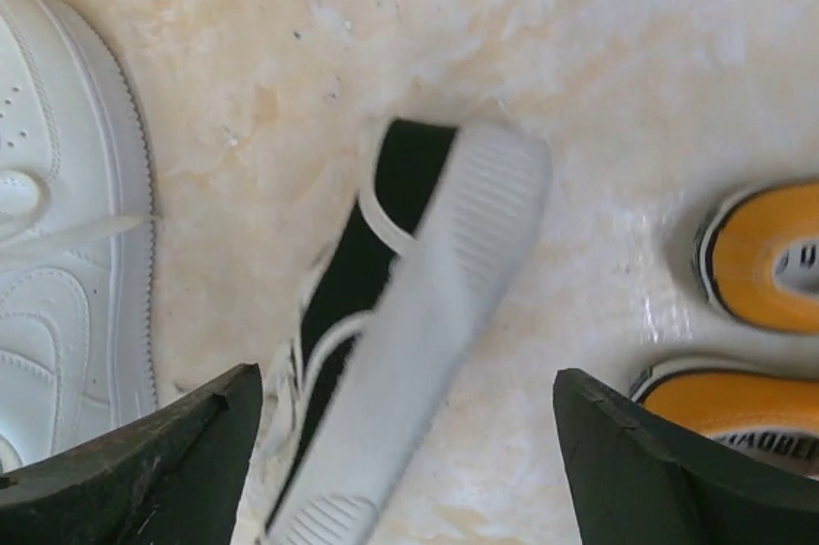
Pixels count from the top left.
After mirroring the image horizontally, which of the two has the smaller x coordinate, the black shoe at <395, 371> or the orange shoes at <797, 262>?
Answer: the orange shoes
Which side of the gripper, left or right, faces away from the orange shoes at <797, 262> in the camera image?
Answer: left
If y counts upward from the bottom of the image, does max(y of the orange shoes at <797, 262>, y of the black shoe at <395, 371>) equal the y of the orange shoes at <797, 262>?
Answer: yes
